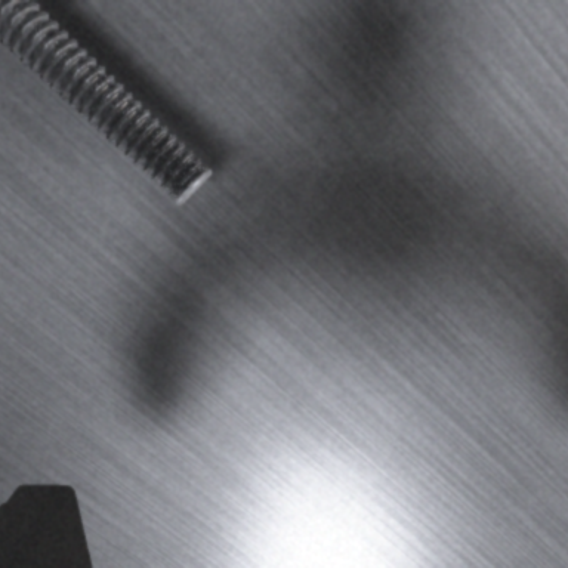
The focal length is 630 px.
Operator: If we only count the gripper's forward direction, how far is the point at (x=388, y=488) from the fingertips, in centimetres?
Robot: 1.8 cm
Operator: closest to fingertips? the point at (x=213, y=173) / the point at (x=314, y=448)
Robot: the point at (x=314, y=448)
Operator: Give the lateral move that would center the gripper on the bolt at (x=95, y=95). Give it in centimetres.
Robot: 3.0 cm left
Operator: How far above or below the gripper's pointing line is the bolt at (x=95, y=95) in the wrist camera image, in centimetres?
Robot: 5.2 cm up
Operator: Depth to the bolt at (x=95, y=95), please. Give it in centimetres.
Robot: 6.9 cm
